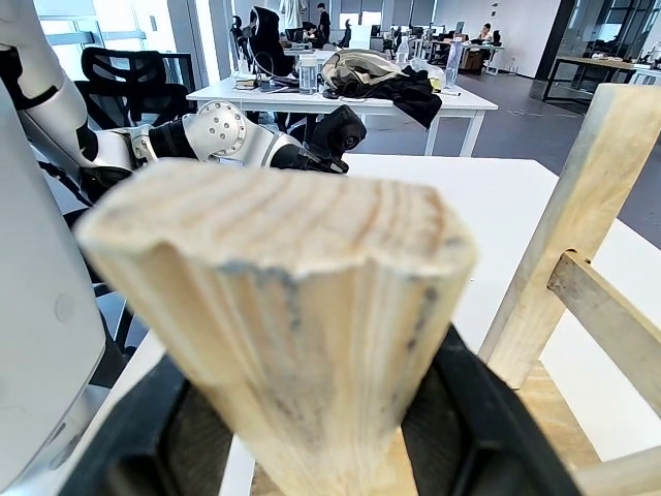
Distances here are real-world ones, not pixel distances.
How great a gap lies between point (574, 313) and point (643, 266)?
0.325 metres

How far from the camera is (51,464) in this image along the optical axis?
239 millimetres

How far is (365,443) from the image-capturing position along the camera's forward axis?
0.076 m

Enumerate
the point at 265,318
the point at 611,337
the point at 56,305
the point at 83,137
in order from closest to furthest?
the point at 265,318, the point at 611,337, the point at 56,305, the point at 83,137

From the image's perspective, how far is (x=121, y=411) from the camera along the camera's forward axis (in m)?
0.060

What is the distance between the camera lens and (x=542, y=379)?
0.254m

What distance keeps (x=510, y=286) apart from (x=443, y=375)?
183 mm

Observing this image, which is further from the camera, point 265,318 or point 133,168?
point 133,168

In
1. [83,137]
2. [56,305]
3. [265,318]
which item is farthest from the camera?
[83,137]

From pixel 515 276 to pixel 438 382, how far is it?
0.179 m

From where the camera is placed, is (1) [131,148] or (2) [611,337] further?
(1) [131,148]

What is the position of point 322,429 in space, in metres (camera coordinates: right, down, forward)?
(0.000, 0.035, 0.071)

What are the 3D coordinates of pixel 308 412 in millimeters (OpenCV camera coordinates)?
(-4, 29, 67)

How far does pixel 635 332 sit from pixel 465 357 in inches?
5.48

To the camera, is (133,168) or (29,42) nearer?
(29,42)

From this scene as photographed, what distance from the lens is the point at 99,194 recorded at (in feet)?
1.183

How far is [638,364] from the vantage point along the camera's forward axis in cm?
14.0

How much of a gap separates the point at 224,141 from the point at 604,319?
37.6cm

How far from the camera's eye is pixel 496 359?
0.762 ft

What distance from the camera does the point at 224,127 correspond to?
36.1 centimetres

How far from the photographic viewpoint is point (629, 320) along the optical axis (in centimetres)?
14.7

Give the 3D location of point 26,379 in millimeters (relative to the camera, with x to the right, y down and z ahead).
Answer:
(-191, 66, 198)

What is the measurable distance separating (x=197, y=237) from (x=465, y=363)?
0.056 m
